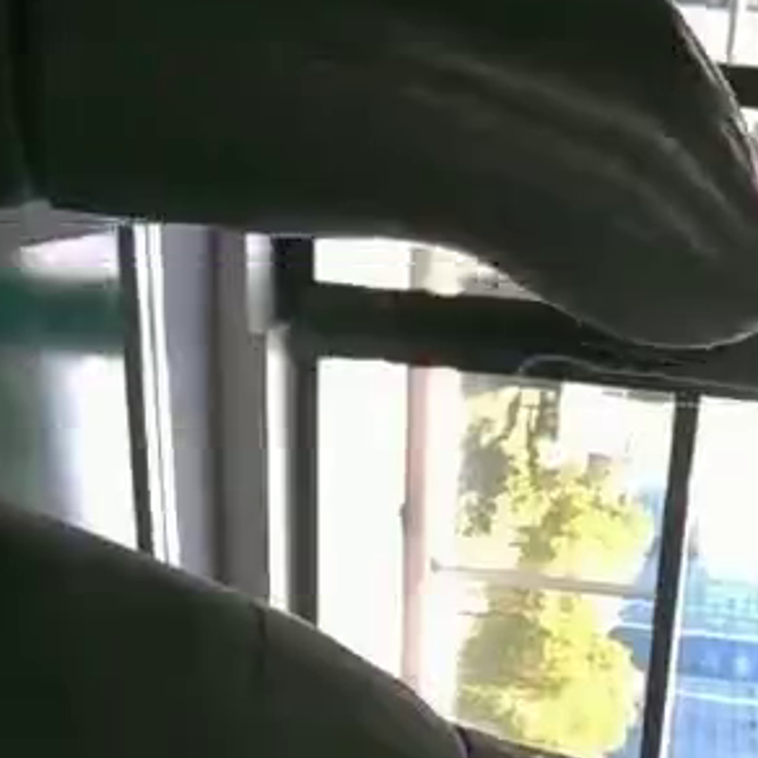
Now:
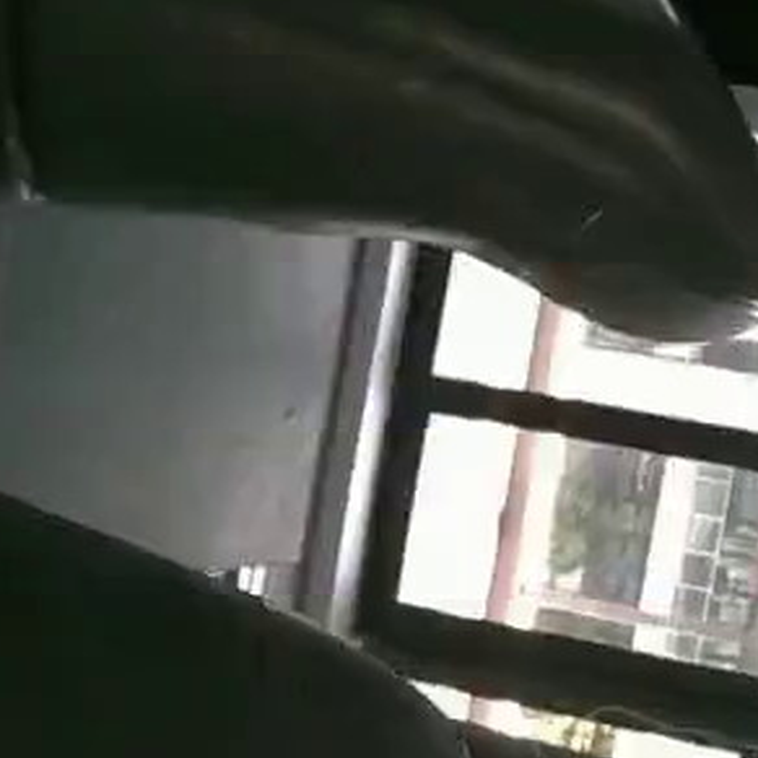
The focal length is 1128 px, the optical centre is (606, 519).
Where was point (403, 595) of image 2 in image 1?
[320, 273]
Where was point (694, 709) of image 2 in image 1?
[632, 353]
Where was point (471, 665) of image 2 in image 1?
[396, 336]
